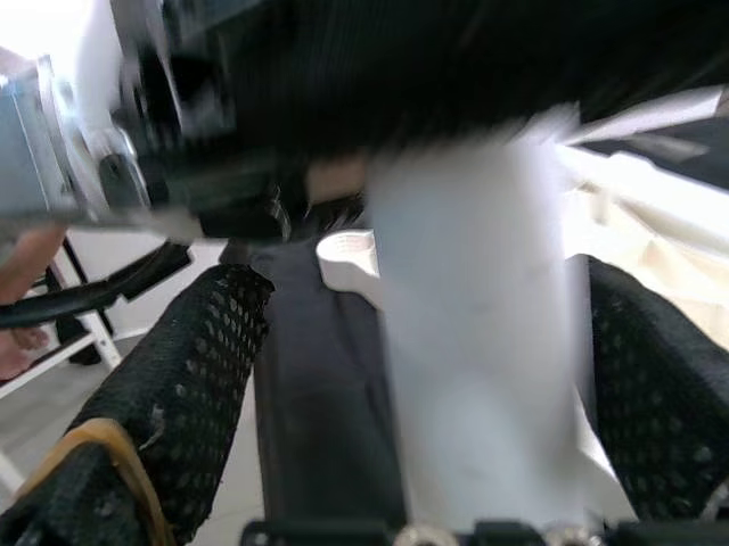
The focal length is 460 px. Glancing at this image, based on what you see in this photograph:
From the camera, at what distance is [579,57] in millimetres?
67

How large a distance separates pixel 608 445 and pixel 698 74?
5.7cm

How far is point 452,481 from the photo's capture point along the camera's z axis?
83 millimetres

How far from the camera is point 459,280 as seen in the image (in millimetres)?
71

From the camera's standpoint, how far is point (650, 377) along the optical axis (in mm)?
66

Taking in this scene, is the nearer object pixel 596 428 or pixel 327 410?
pixel 596 428

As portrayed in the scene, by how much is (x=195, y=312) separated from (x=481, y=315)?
0.147 feet

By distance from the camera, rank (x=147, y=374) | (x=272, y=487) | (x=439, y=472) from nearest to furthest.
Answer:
(x=147, y=374) → (x=439, y=472) → (x=272, y=487)

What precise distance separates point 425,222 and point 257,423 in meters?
0.26

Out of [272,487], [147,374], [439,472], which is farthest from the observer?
[272,487]

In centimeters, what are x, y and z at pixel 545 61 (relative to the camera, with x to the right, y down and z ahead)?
(2.7, -3.0, 6.8)

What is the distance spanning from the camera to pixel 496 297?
71 mm

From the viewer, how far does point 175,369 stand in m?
0.06

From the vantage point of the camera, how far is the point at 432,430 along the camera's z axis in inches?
3.29

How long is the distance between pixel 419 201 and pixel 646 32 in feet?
0.13

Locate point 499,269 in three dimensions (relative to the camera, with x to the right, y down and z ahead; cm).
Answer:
(2.1, 0.1, 7.1)

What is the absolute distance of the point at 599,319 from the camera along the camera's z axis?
77mm

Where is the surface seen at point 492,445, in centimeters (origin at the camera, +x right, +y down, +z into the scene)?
(2.2, 3.2, 8.0)

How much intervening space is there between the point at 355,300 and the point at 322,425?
145 mm

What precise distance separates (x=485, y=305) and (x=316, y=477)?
224 mm

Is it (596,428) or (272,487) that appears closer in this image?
(596,428)

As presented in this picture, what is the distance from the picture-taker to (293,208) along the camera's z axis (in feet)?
0.31

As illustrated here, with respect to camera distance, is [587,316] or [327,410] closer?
[587,316]
